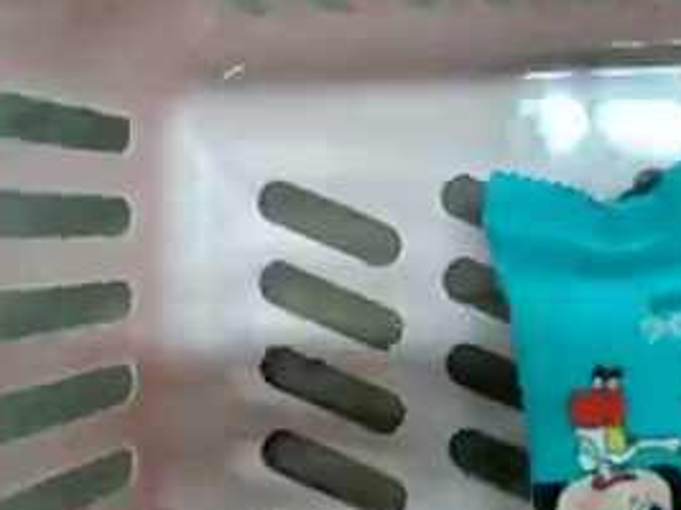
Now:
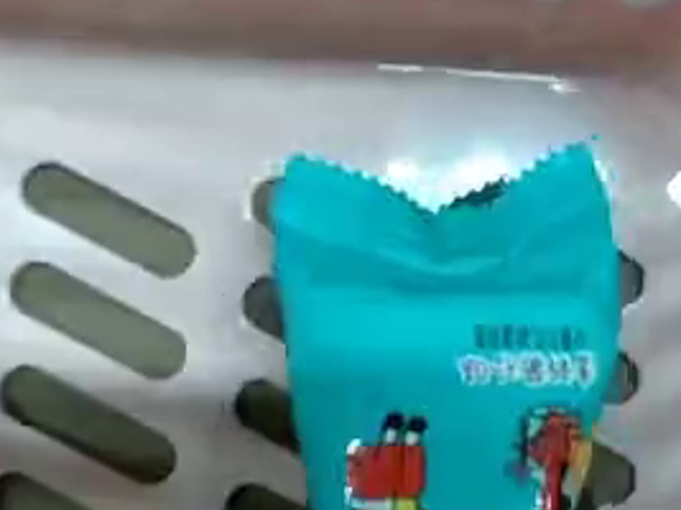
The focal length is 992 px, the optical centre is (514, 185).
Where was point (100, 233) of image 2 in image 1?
[324, 235]
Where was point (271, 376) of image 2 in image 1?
[474, 340]
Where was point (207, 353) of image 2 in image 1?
[419, 325]
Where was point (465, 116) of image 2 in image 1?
[612, 106]
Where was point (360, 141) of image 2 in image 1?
[525, 137]
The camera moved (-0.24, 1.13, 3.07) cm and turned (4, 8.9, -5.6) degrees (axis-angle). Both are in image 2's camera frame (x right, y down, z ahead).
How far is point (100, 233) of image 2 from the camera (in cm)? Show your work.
Same point in image 1: (324, 235)
Lens distortion: small
Corrected for the turn = (324, 235) rotated by (-4, -8.9, 5.6) degrees = (149, 281)
Shift in x = 149 − 100 = 49 px
Pixels from centre = 149 − 514 = -365 px
Depth = (focal length × move right − pixels from centre × move ahead) ÷ shift = (992 × (-0.24) − (-365) × 3.07) ÷ 49 = (-238.08 − (-1120.55)) ÷ 49 = 882.47 ÷ 49 = 18.0 cm
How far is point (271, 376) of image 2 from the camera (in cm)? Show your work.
Same point in image 1: (474, 340)
Lens distortion: small
Corrected for the turn = (474, 340) rotated by (-4, -8.9, 5.6) degrees = (297, 403)
Shift in y = 403 − 376 = 27 px
Pixels from centre = 403 − 185 = 218 px
Depth = (focal length × move down − pixels from centre × move ahead) ÷ shift = (992 × 1.13 − 218 × 3.07) ÷ 27 = (1120.96 − 669.26) ÷ 27 = 451.7 ÷ 27 = 16.7 cm
